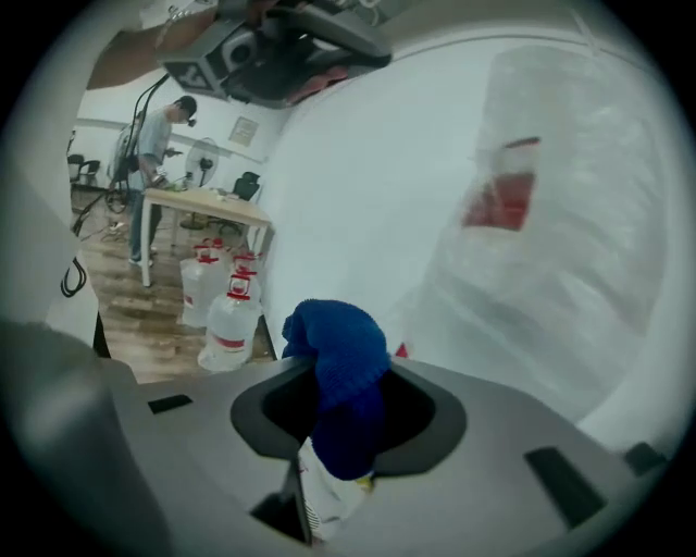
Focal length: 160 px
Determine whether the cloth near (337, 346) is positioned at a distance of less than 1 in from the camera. No
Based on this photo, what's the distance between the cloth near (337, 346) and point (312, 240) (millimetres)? The Euclidean distance from the cloth near (337, 346) to point (312, 240) measures 779 mm.
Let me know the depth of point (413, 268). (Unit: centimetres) The distance from the camera to point (413, 268) is 39.8 cm.
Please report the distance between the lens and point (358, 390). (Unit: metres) Seen from the camera, point (358, 390) lies at a depth of 0.070 m.
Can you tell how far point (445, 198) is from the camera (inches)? The distance between the lens and point (445, 198) is 13.9 in.
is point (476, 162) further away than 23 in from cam No
